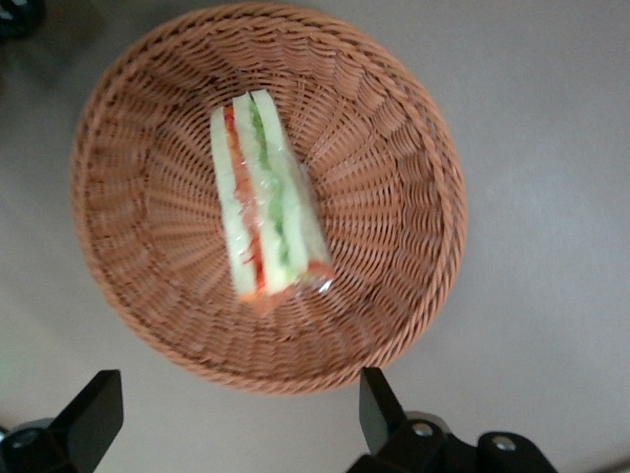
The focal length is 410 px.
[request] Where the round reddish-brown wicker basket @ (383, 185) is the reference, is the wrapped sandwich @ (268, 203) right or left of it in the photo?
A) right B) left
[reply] B) left
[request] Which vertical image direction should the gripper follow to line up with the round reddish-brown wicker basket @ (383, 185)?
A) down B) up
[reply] B) up
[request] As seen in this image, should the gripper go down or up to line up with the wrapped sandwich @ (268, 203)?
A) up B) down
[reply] A) up
